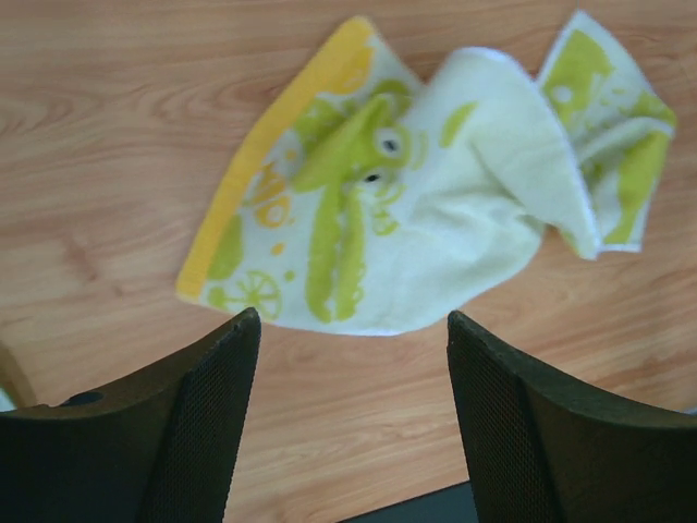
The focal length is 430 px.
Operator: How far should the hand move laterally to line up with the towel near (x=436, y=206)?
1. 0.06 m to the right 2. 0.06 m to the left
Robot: 1
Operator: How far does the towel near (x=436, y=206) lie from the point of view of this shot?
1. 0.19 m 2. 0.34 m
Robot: 2
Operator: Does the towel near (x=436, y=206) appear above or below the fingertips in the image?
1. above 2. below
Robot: 1
